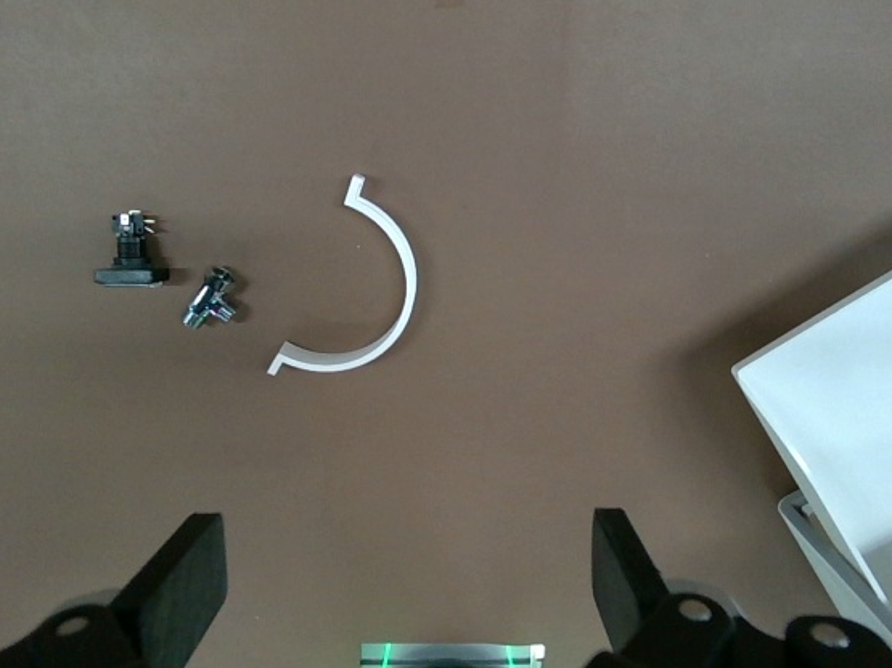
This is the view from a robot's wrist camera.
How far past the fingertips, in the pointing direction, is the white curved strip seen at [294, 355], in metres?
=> 0.399 m
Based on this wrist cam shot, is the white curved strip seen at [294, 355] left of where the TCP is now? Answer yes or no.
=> yes
